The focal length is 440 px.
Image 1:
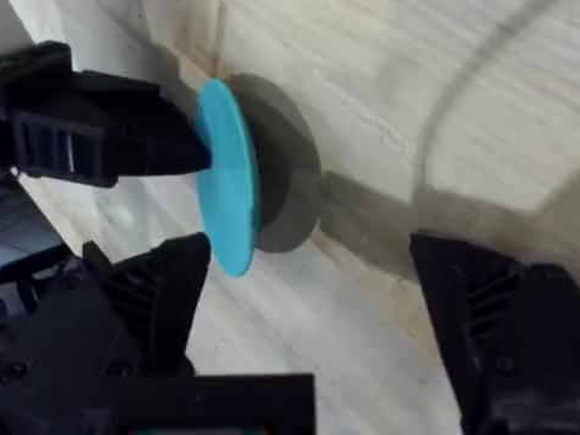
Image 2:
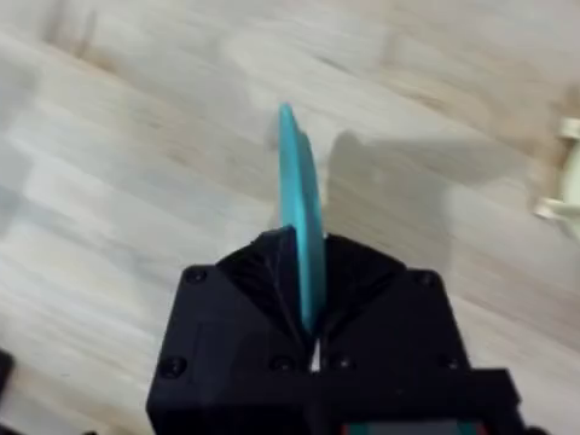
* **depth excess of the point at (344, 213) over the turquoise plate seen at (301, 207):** 23.2cm.
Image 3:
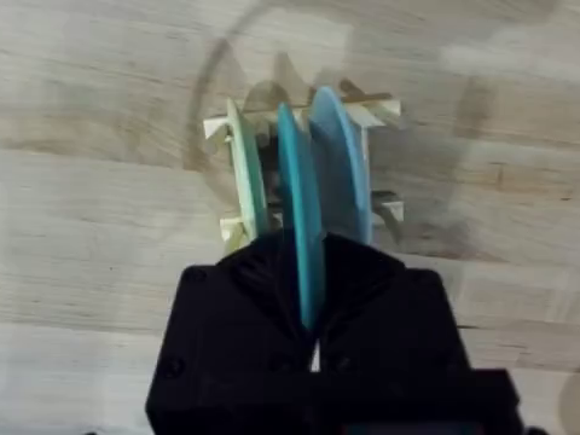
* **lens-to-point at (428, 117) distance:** 29.4cm.
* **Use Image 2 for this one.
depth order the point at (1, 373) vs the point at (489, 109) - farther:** The point at (1, 373).
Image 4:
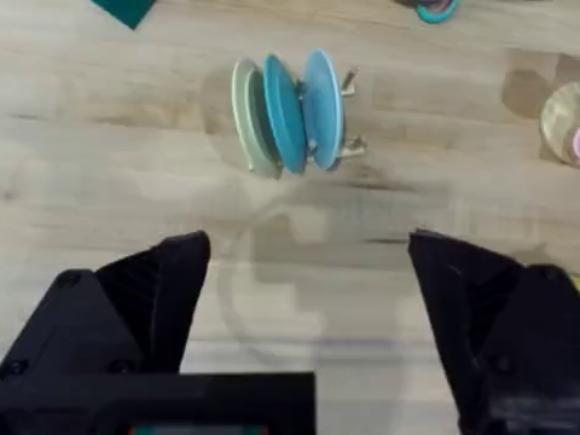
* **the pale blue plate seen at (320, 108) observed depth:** 36.1cm.
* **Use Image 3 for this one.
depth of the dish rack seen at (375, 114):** 28.0cm.
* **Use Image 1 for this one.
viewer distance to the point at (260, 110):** 25.6cm.
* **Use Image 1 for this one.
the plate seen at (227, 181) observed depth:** 26.5cm.
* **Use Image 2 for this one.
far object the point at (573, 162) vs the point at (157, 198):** The point at (157, 198).
